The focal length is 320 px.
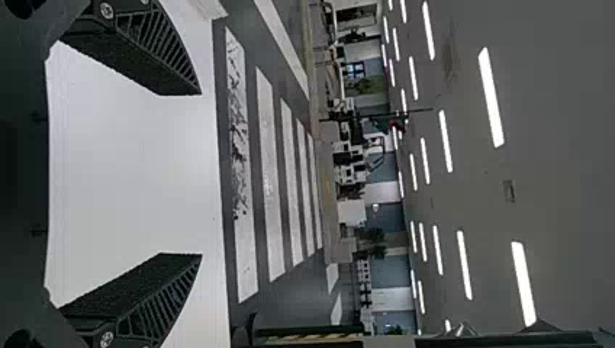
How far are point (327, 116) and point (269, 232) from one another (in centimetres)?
427.6

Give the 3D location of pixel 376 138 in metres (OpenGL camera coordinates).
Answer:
(2.436, 1.303, -12.018)

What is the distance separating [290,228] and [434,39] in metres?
4.94

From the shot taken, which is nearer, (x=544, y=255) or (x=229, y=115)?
(x=229, y=115)

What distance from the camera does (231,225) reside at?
234.8 cm

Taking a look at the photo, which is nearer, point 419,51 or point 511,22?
point 511,22

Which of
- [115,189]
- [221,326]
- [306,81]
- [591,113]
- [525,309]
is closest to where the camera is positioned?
[115,189]

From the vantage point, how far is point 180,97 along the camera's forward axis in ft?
1.70

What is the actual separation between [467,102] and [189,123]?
203.85 inches

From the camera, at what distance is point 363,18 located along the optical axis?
12032mm

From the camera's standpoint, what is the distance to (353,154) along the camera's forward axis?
9859mm

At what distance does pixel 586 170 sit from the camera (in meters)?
2.40

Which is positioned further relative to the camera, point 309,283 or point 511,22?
point 309,283

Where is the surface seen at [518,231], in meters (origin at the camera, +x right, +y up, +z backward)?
(2.371, -0.676, -3.597)

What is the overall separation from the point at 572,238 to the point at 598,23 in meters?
1.68

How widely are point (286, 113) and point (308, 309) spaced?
2.81 metres

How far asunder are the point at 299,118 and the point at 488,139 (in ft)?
9.50

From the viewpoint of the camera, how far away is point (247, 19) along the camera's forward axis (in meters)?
3.25

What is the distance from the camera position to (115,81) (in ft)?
1.25

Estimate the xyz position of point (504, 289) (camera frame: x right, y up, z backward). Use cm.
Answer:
(255.7, -155.9, -417.0)

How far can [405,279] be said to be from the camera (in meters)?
13.23

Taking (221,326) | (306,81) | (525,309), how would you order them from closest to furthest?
1. (221,326)
2. (525,309)
3. (306,81)

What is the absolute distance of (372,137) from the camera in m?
12.03
